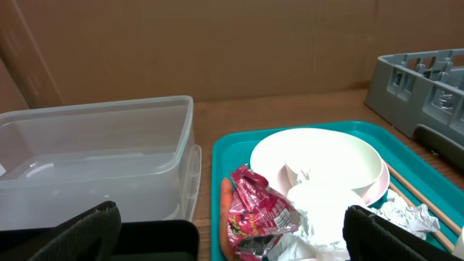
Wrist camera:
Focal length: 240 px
The left/right gap between the gripper fingers and the red snack wrapper measures 35 millimetres right.
The straight-line distance between the gripper tips and the white tissue seen at (413, 218) is 239 millimetres.
The along-axis distance from the fingertips to the red snack wrapper works out to 113 millimetres.
From the fingertips, the distance to the teal tray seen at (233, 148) comes to 322 millimetres.
